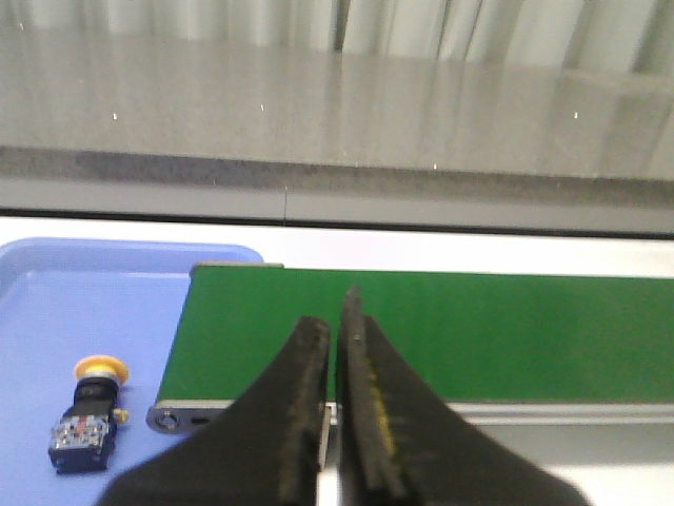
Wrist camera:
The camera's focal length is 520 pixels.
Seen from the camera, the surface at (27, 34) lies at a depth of 105.5 centimetres.
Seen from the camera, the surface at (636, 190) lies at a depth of 63.9 centimetres.
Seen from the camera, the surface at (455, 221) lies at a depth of 65.8 centimetres.
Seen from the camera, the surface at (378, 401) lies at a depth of 7.9 centimetres.
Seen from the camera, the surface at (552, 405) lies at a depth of 35.2 centimetres.
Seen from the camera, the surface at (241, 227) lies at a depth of 64.4 centimetres.
